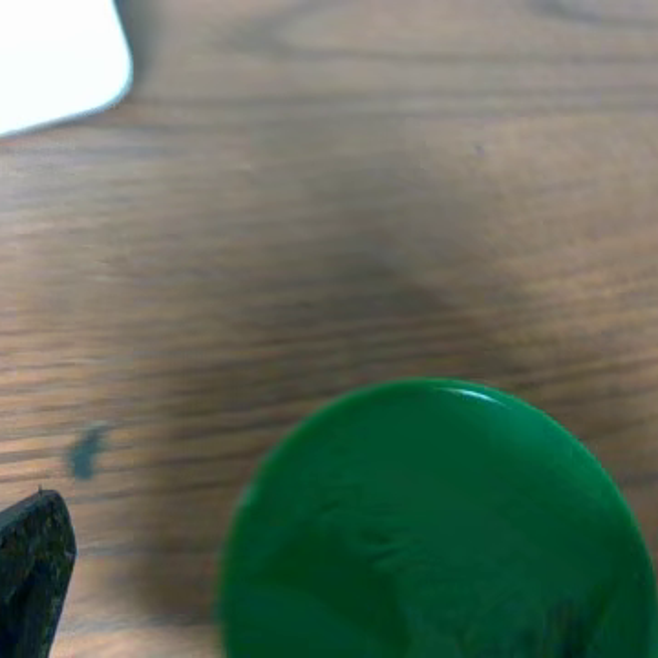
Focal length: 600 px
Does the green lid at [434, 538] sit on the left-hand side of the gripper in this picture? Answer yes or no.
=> No.
